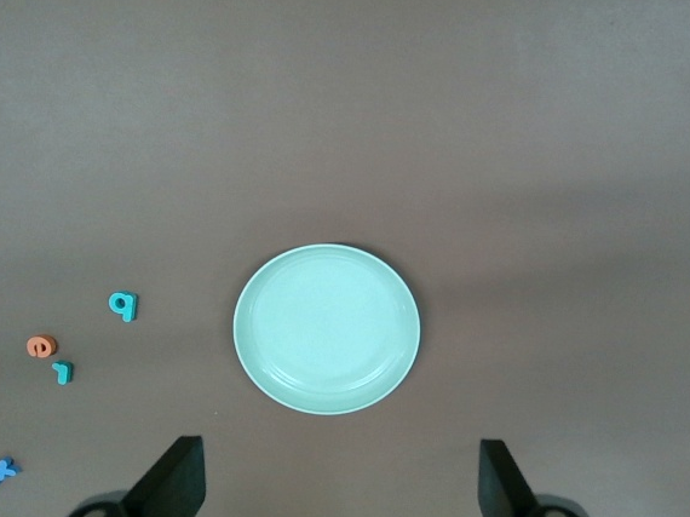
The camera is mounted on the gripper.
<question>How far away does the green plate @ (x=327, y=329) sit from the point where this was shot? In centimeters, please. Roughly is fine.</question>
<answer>52</answer>
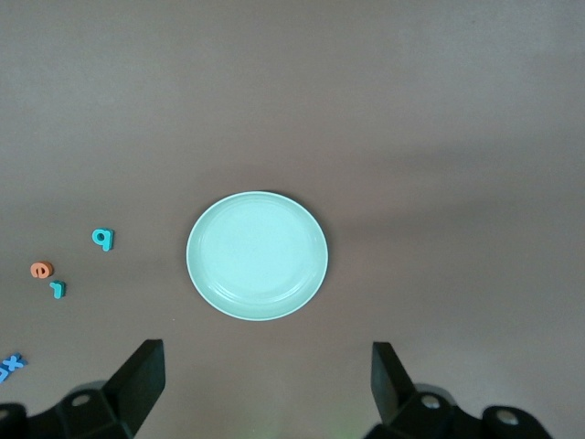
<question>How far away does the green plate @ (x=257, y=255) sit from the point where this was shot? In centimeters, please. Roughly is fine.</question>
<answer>52</answer>
